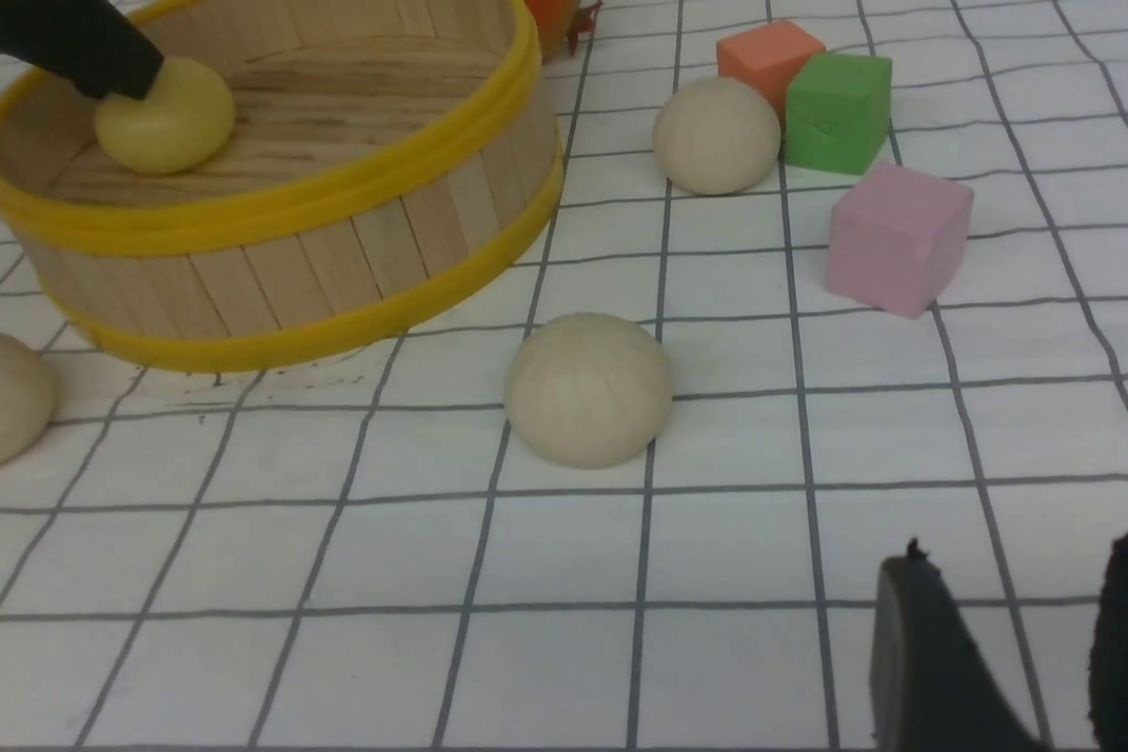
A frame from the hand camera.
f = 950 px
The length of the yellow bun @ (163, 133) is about 6 cm.
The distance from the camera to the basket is 32 cm.
